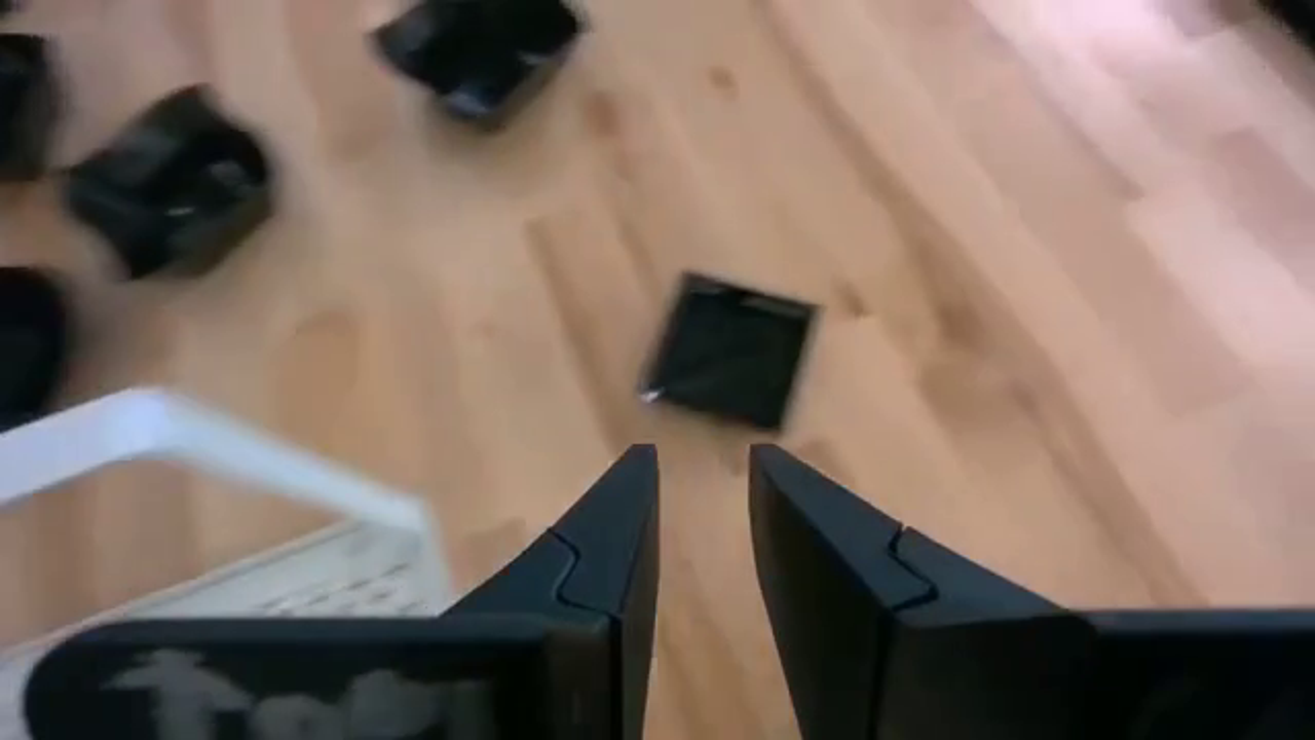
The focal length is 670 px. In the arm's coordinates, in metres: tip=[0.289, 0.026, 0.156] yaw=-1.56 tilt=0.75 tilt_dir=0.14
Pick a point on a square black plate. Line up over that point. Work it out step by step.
Square black plate: at (724, 368)
Going straight down, the gripper lands at: (731, 571)
Offset right in the picture ≈ 0.000 m
Offset up in the picture ≈ 0.082 m
Picture right, in the arm's axes = (cos(yaw), sin(yaw)) = (cos(-1.56), sin(-1.56)) = (0.011, -1.000)
Picture up, in the arm's axes = (-sin(yaw), cos(yaw)) = (1.000, 0.011)
Move = offset right × picture right + offset up × picture up = 0.000 × (0.011, -1.000) + 0.082 × (1.000, 0.011) = (0.082, 0.001) m
Target = tip + move = (0.289, 0.026) + (0.082, 0.001) = (0.371, 0.027) m
Distance to move = √(0.082² + 0.001²) = 0.082 m
Lined up to begin with (within 0.02 m)? 0.082 ≥ 0.02, so no
